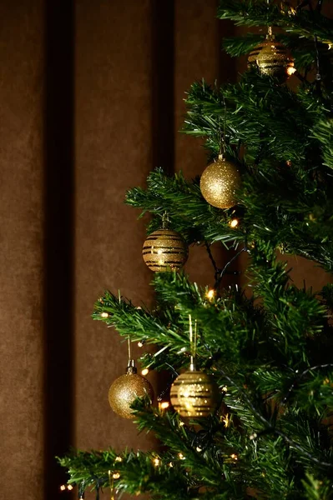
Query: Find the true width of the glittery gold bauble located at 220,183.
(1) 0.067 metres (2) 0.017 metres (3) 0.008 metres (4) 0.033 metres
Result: 1
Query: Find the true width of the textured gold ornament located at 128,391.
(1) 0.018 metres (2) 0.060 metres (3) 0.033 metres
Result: 2
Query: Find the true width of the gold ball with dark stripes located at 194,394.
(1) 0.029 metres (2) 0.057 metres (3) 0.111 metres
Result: 2
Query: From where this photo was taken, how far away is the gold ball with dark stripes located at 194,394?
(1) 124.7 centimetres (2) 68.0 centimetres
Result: 1
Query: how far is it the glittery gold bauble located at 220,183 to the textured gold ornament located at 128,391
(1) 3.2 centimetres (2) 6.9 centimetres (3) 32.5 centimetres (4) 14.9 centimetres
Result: 3
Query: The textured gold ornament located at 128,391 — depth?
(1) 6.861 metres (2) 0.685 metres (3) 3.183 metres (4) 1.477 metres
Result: 4
